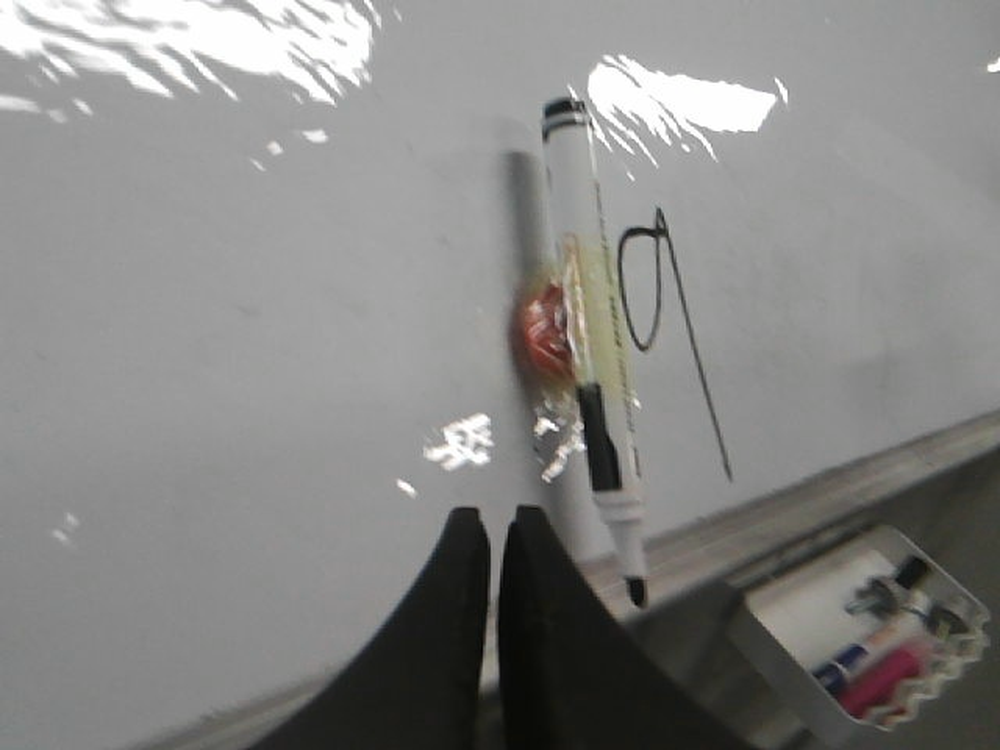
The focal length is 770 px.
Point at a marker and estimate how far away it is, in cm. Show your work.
Position in the image: (596, 332)
Endpoints: (562, 98), (634, 603)
Apparent size = √((634 - 562)² + (603 - 98)²) = 510 px
Actual size ≈ 15.2 cm
Depth = focal length × actual size / apparent size = 770 × 15.2 / 510 = 22.9 cm
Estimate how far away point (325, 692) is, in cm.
6.8
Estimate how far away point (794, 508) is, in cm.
29.7
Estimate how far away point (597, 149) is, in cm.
26.1
